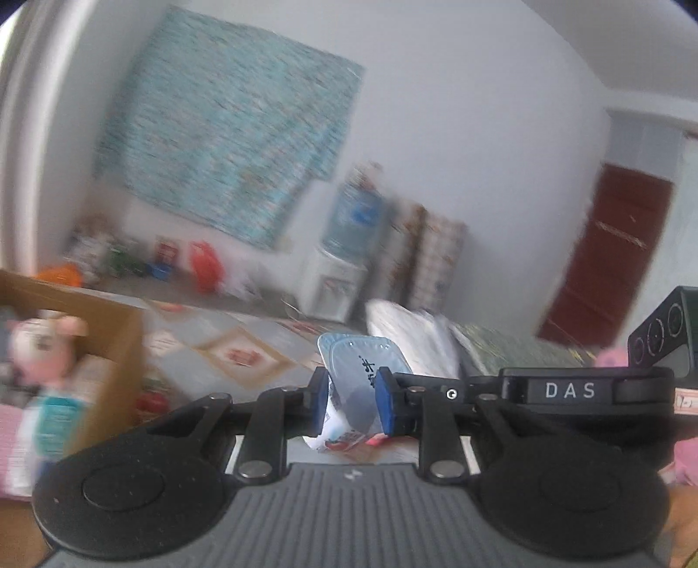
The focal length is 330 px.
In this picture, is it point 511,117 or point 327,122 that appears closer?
point 327,122

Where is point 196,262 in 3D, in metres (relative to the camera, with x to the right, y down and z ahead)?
(-0.821, -0.182, 1.581)

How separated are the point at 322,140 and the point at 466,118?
0.936m

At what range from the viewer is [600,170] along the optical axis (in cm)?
223.1

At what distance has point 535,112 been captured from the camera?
1861mm

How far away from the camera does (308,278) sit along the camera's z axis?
1821 mm

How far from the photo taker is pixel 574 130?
201.3 centimetres

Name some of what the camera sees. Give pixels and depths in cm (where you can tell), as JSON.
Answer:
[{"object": "patterned floor", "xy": [227, 345], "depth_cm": 53.1}, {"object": "teal dress", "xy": [59, 422]}, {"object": "brown cardboard box", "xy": [122, 349], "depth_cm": 26.4}]

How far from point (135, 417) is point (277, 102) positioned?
1666mm

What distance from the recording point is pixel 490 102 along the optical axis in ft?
5.754

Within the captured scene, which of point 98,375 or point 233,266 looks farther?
point 233,266

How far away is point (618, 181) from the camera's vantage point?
206.7 centimetres

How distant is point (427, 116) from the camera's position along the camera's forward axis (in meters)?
1.699

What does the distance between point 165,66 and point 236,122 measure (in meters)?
0.561

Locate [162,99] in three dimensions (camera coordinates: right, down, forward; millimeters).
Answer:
(-997, -1037, 1273)

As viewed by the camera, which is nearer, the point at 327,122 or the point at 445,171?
the point at 327,122

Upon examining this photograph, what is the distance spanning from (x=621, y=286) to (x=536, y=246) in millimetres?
846

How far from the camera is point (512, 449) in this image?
6.3cm
